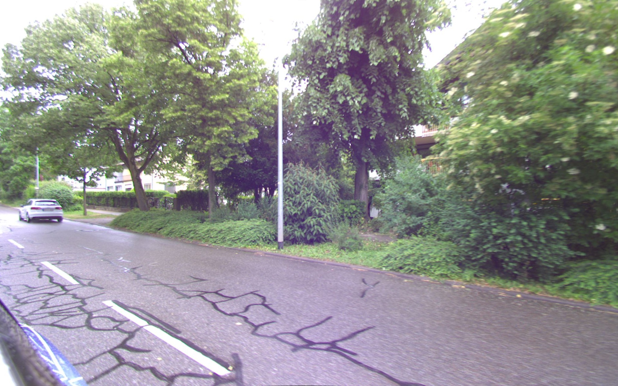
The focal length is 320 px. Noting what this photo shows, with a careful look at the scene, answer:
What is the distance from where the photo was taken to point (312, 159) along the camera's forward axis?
17.9 m

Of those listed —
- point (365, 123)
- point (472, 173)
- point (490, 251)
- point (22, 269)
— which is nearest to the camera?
point (490, 251)

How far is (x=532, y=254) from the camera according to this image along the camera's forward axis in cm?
553

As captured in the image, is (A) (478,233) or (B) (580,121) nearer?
(B) (580,121)

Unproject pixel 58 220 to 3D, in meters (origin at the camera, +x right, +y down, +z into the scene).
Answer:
(-14.55, 1.62, 18.99)

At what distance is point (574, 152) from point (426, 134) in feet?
56.6

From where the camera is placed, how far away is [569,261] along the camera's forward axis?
5.50 metres

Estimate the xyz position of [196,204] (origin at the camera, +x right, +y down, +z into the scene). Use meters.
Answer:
(-7.21, 0.79, 21.53)

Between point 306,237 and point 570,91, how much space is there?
7489mm

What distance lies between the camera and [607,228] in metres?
5.10

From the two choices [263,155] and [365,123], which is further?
[263,155]

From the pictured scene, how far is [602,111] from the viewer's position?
4.42m

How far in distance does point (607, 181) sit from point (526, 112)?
1634 millimetres

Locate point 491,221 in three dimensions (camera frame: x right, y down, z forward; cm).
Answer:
(344, 52, 587)

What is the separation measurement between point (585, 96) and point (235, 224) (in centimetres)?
997

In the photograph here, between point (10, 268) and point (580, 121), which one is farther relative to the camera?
point (10, 268)

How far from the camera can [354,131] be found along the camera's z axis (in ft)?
39.1

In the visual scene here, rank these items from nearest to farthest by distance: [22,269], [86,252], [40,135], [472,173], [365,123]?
[472,173] → [22,269] → [86,252] → [365,123] → [40,135]

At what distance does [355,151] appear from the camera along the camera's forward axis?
589 inches

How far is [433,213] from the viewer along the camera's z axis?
25.4 ft

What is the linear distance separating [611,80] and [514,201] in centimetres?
223

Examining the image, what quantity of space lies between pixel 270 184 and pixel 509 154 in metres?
14.4

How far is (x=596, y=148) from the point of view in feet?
15.6
